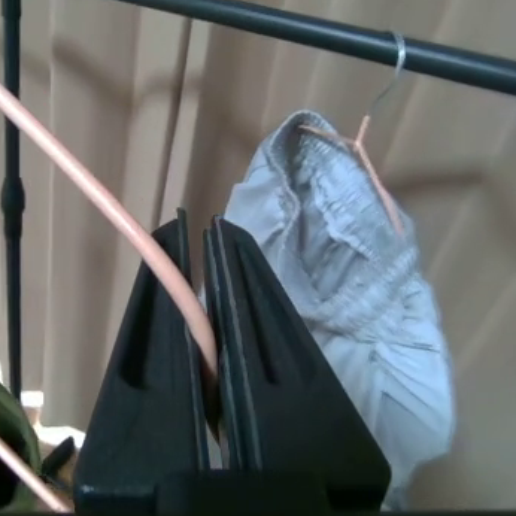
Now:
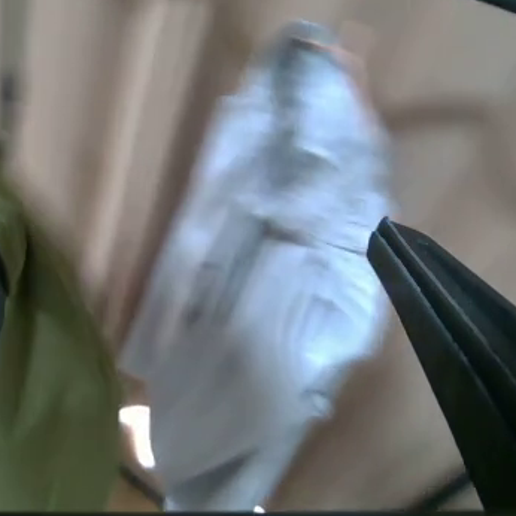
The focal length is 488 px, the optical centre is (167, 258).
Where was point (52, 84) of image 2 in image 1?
[57, 194]
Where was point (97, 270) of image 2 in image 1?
hidden
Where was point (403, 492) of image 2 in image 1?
out of view
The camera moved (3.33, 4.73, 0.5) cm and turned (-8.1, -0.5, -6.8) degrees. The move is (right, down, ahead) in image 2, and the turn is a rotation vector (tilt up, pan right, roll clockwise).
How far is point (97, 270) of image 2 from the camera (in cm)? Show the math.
In image 1: hidden, so can't triangulate
Depth: about 106.7 cm
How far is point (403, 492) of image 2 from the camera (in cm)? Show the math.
In image 1: out of view, so can't triangulate
Depth: about 81.3 cm
